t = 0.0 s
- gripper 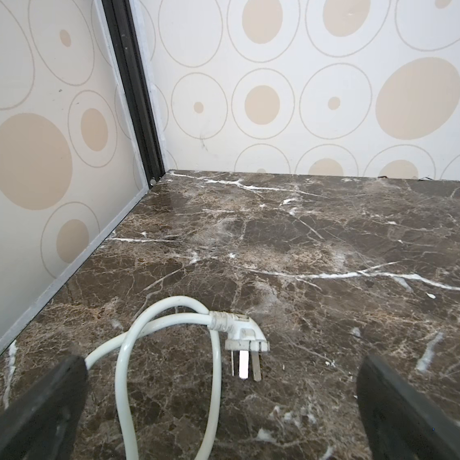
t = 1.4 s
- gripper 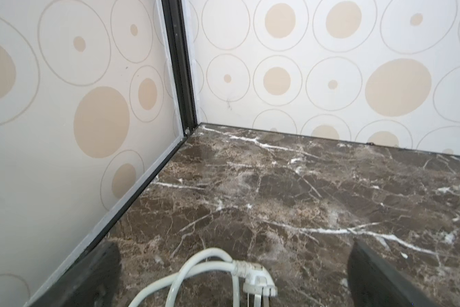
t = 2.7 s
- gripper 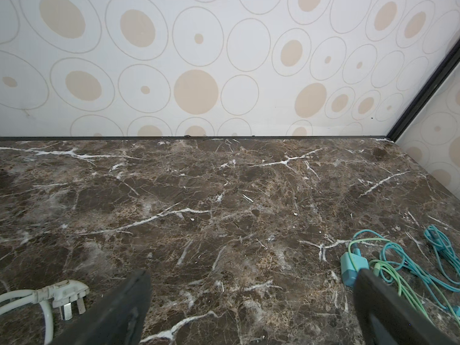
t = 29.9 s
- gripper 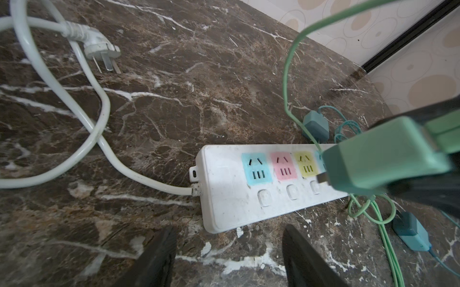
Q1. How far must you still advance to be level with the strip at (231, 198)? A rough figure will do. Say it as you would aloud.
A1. two inches

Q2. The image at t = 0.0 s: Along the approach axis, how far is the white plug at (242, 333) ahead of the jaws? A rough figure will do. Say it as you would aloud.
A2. three inches

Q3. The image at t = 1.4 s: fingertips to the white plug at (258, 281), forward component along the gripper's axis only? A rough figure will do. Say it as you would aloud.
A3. three inches

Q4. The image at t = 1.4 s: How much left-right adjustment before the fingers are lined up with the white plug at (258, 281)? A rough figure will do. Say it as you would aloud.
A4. right one inch

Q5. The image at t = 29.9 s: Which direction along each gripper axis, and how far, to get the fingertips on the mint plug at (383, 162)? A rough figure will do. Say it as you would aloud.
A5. right three inches / up two inches / forward zero inches

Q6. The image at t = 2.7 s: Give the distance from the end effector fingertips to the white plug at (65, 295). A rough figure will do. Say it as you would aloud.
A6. eleven inches

